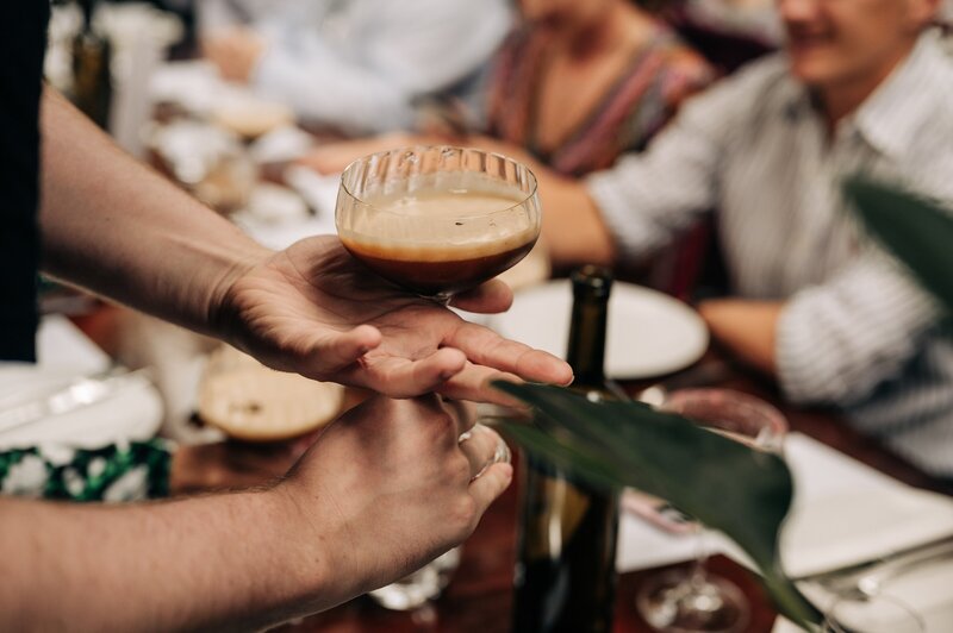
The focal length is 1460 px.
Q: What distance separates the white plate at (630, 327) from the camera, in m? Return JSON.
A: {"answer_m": 1.72}
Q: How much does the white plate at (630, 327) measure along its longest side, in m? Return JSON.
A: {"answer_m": 0.25}
